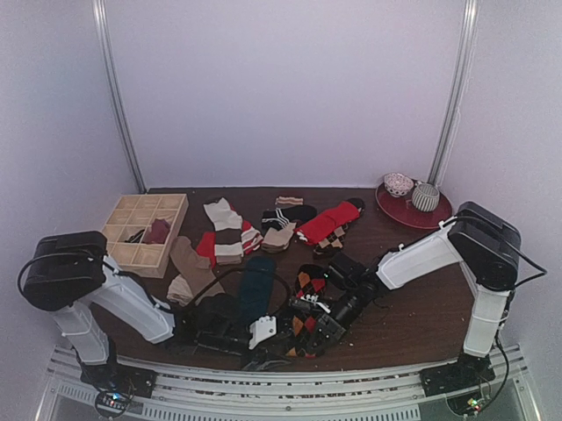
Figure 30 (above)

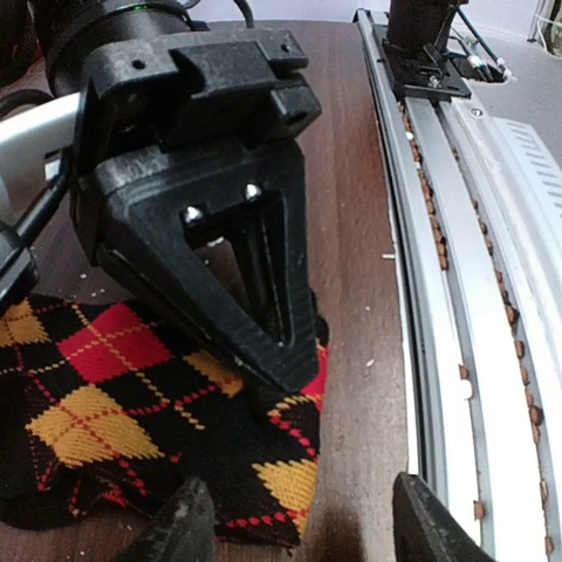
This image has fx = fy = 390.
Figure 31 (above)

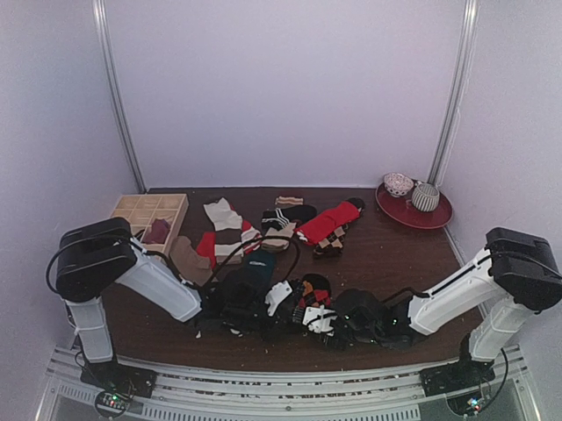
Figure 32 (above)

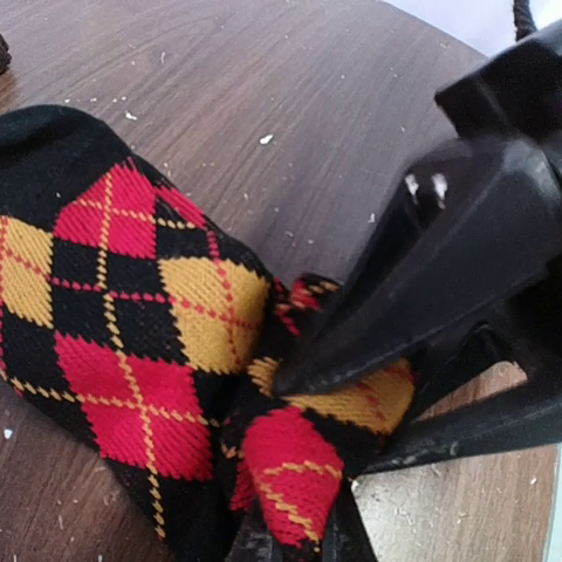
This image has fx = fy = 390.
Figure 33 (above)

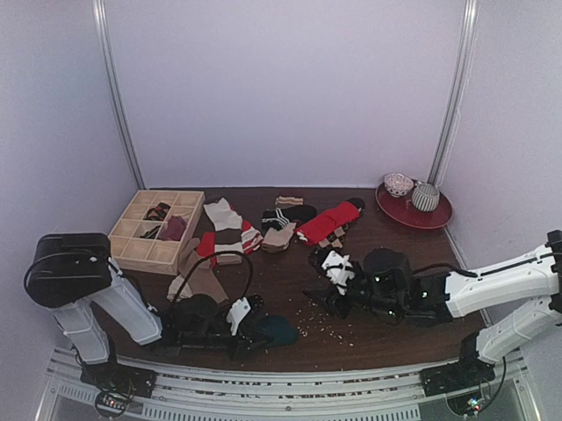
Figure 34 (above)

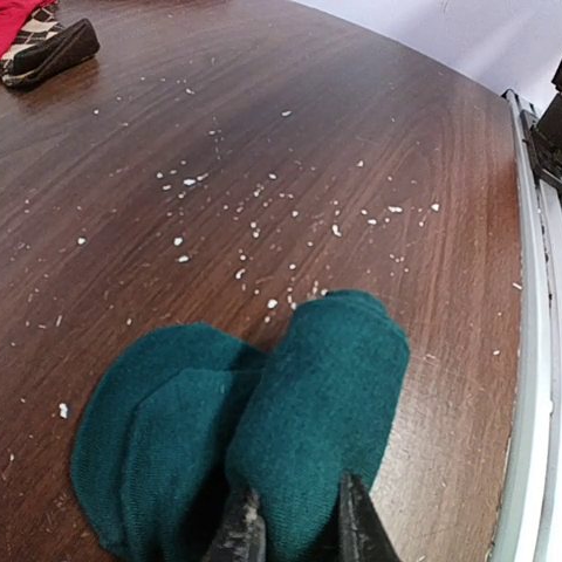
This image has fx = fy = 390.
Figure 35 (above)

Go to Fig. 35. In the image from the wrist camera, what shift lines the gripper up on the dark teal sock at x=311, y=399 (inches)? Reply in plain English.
0.1 inches to the right and 1.1 inches up in the end effector's frame.
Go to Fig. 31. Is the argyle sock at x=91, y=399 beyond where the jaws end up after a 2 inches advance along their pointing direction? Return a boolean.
false
